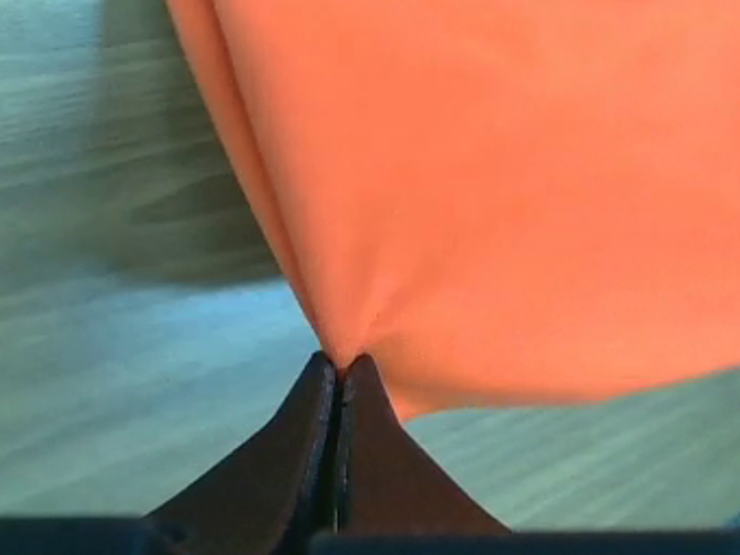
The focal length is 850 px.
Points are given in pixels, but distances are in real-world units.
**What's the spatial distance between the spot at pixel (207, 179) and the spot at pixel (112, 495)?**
About 8.4 cm

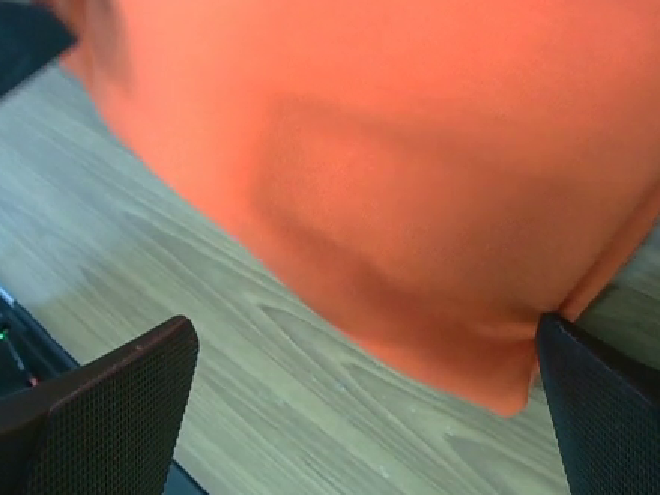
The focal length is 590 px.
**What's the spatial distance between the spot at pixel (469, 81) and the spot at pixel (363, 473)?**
About 17.2 cm

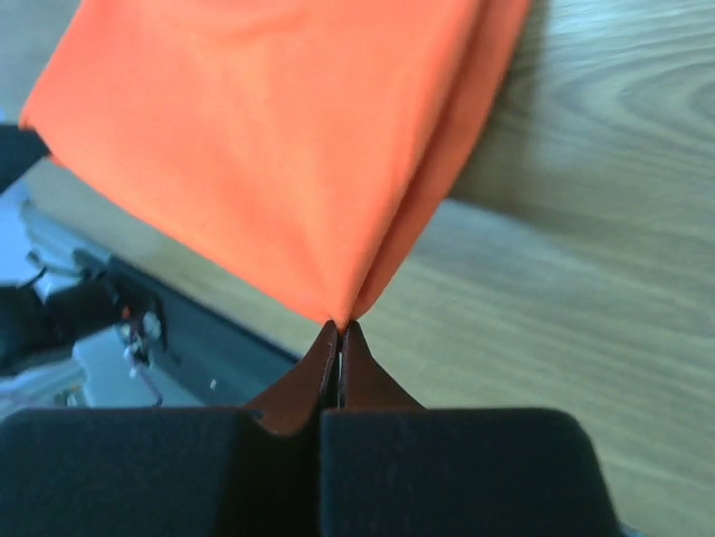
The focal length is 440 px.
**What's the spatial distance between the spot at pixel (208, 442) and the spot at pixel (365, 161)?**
About 13.9 cm

